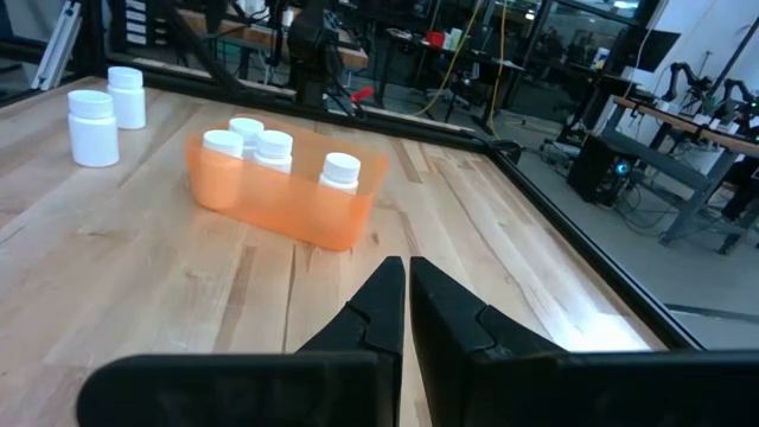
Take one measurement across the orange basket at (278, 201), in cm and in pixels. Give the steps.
True size: about 17.8 cm
Opposite edges: (186, 147), (370, 205)
Size in pixels = sqrt((370 - 186)^2 + (205 - 147)^2) = 193 px
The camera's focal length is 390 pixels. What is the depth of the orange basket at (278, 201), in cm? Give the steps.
Distance from the camera = focal length * true size / size in pixels = 390 * 17.8 / 193 = 36.0 cm
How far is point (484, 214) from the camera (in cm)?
53.0
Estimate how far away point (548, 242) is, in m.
0.499
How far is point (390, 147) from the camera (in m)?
0.675
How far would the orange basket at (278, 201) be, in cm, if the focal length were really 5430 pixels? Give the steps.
Distance from the camera = focal length * true size / size in pixels = 5430 * 17.8 / 193 = 500.8 cm
